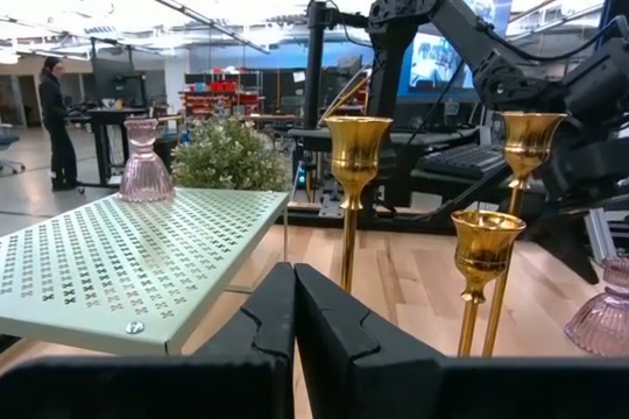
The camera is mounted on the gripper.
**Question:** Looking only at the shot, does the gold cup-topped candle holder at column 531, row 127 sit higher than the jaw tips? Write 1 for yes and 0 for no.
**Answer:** 1

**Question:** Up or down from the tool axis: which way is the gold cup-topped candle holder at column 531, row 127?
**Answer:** up

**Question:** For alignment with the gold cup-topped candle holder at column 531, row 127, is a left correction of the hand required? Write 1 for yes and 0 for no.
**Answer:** 0

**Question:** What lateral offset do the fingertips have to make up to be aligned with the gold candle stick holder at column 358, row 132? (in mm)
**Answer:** 36 mm to the right

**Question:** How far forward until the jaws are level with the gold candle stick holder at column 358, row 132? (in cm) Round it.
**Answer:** 8 cm

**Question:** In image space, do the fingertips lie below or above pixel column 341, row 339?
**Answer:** above

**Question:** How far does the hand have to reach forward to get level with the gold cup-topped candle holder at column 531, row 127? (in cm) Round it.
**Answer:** 13 cm

